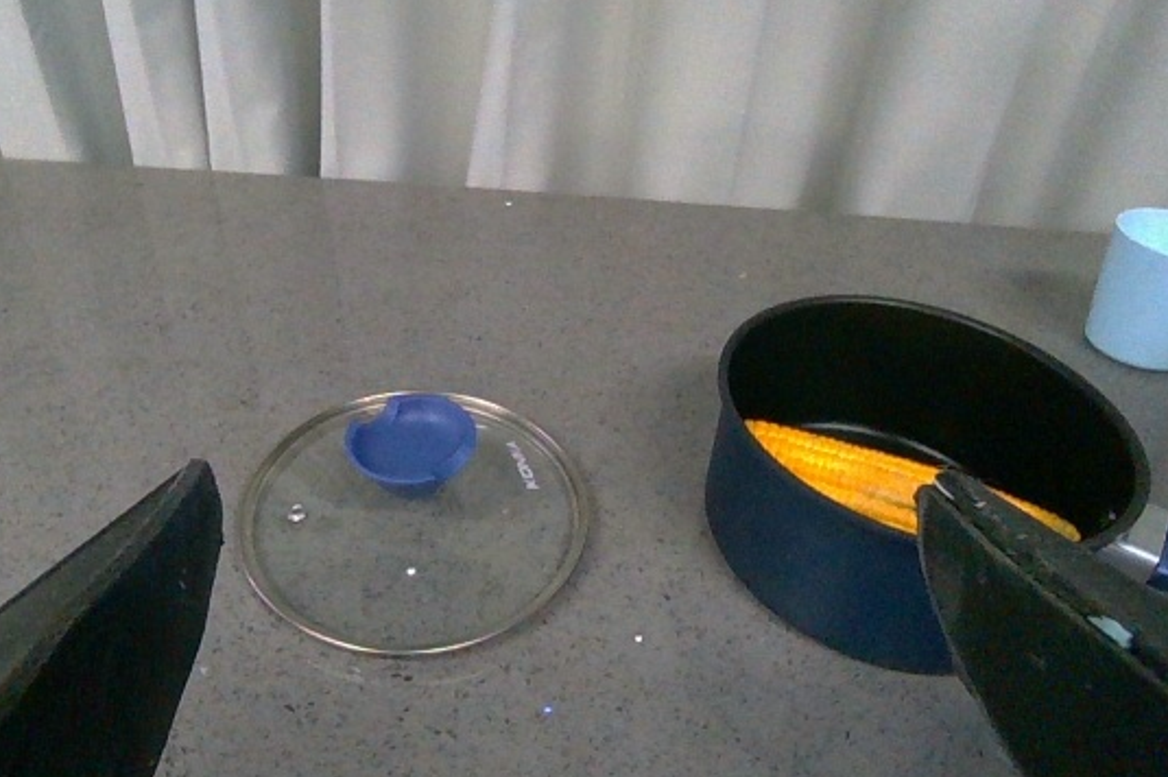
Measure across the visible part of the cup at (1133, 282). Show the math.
Real size: about 9.8 cm
Opposite edges: (1133, 210), (1133, 365)
Size in the image = 365 - 210 = 155 px
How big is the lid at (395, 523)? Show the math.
Real size: about 16.7 cm
Opposite edges: (239, 523), (588, 523)
Size in the image = 588 - 239 = 349 px
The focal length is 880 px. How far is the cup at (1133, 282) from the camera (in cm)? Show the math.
Depth = focal length * real size / size in the image = 880 * 9.8 / 155 = 55.6 cm
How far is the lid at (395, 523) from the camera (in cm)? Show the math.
Depth = focal length * real size / size in the image = 880 * 16.7 / 349 = 42.1 cm
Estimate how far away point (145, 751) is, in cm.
8.4
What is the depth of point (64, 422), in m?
0.483
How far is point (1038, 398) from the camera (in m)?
0.402
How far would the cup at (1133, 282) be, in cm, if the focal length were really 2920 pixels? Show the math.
Depth = focal length * real size / size in the image = 2920 * 9.8 / 155 = 184.6 cm
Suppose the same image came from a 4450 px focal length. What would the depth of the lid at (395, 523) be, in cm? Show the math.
Depth = focal length * real size / size in the image = 4450 * 16.7 / 349 = 212.9 cm
